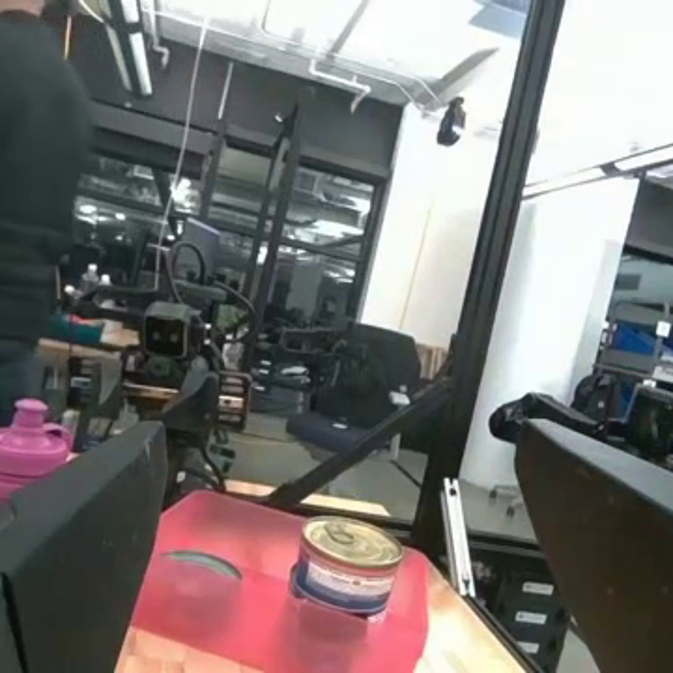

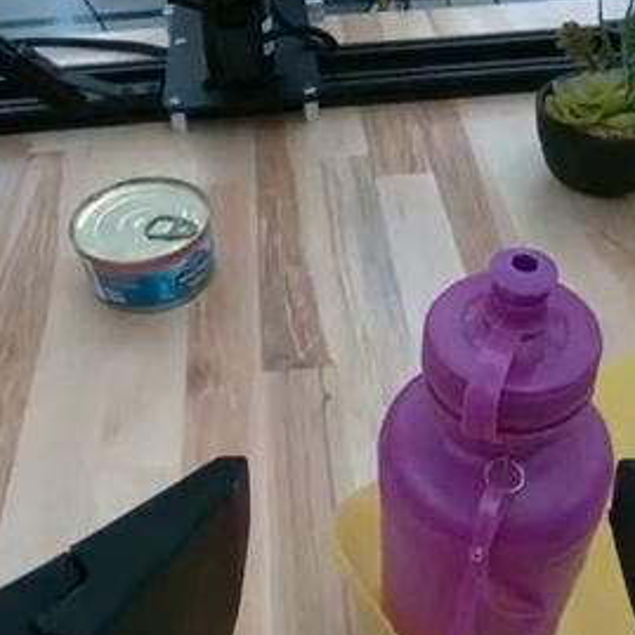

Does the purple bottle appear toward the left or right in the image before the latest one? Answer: left
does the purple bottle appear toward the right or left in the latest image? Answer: right
